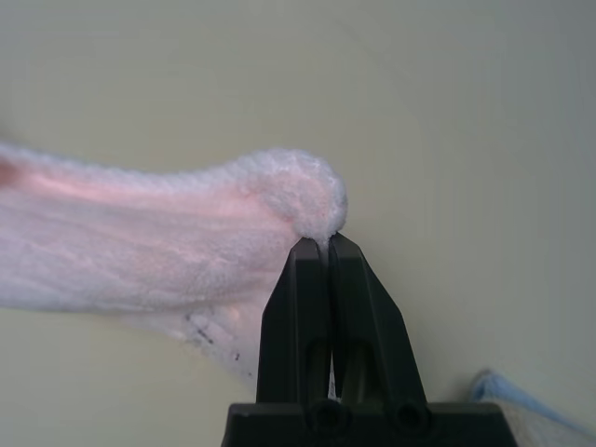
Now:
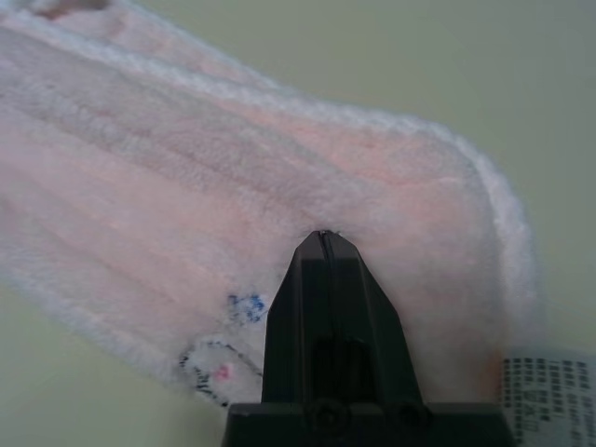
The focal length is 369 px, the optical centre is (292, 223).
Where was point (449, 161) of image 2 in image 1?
hidden
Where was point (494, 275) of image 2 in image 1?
hidden
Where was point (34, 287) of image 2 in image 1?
out of view
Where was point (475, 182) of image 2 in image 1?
hidden
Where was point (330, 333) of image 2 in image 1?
on the gripper
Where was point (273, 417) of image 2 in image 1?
on the gripper
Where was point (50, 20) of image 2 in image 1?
out of view
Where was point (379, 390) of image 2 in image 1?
on the gripper
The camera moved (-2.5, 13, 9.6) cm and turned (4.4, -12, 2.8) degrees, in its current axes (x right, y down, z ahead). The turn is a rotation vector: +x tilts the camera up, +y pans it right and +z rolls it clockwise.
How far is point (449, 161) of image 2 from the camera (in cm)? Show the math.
Same point in image 1: hidden, so can't triangulate
Depth ~ 18.2 cm
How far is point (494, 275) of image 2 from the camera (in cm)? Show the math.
Same point in image 1: hidden, so can't triangulate
Depth ~ 16.6 cm
